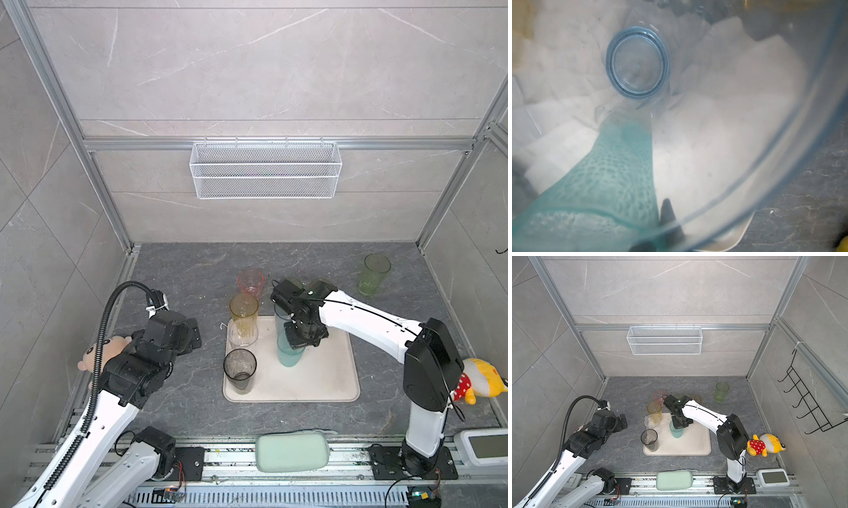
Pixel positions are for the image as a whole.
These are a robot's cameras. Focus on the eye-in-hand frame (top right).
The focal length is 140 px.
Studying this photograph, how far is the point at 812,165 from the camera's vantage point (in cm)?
23.0

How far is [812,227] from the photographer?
0.902 feet

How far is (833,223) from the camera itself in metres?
0.280

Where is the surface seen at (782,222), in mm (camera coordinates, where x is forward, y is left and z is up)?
(259, -170, -151)

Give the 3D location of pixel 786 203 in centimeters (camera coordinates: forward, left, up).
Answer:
(24.7, -16.8, -11.5)

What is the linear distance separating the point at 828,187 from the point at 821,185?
0.62 inches

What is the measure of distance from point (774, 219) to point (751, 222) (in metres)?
0.042

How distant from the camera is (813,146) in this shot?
8.62 inches

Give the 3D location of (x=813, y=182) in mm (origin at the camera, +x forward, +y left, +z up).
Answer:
(241, -202, -80)

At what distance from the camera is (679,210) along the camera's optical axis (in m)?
0.201

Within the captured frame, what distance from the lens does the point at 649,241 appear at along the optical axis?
60 mm

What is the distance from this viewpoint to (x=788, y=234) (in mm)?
272

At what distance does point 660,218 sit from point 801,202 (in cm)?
27.8

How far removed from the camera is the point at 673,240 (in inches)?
2.45

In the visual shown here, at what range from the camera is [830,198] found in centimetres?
25.8
